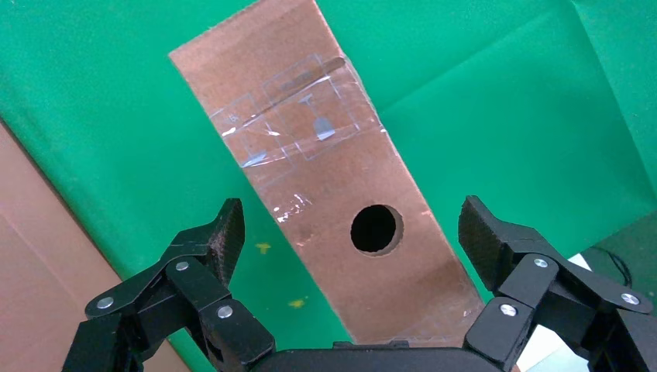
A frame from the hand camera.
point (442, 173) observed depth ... 368mm
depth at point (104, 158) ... 333mm
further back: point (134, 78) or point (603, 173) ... Point (603, 173)
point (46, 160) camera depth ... 327mm
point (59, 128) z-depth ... 322mm
